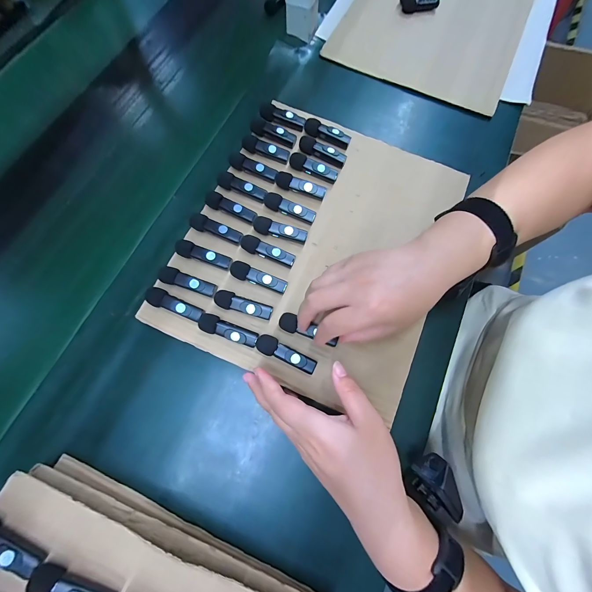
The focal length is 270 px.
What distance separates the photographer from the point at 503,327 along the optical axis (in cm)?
32.4

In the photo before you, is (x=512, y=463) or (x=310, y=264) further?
(x=310, y=264)

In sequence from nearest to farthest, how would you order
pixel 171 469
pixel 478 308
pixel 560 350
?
pixel 560 350 < pixel 171 469 < pixel 478 308

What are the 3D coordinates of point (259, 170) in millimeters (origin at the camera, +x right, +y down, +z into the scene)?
(-46, -157, 345)

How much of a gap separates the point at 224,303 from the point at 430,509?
27.4cm

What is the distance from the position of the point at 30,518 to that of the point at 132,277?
0.234 m

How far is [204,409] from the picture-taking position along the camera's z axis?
30.2 centimetres

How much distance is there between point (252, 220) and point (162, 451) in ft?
0.885

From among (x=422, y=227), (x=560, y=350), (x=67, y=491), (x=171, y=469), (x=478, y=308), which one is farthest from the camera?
(x=478, y=308)

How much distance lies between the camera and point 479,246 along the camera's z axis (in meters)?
0.244

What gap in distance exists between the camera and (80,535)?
0.741 feet

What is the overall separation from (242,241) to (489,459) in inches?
12.23

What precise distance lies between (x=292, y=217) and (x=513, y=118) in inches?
15.77

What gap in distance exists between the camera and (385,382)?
293mm

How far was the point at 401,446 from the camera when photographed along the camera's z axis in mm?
301

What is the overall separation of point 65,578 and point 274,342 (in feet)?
0.795

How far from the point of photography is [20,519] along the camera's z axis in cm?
22.6

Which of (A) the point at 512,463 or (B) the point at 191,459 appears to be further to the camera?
(B) the point at 191,459

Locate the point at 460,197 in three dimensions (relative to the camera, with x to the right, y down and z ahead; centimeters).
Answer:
(21.4, -12.8, 35.8)

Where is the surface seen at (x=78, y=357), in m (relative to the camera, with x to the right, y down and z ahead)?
(-0.245, 0.070, 0.309)

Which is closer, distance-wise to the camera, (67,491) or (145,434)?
(67,491)

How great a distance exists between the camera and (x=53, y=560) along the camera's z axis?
0.219 metres

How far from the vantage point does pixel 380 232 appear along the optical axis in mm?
345
